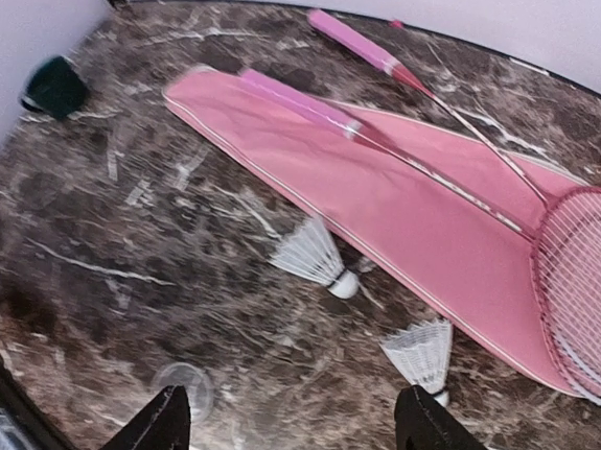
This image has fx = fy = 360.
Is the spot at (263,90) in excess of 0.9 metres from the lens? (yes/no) No
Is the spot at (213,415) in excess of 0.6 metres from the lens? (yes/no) No
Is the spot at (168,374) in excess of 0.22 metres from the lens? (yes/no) Yes
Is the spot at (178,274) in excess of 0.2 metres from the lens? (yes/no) Yes
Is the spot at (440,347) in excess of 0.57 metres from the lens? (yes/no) No
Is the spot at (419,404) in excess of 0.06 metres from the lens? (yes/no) Yes
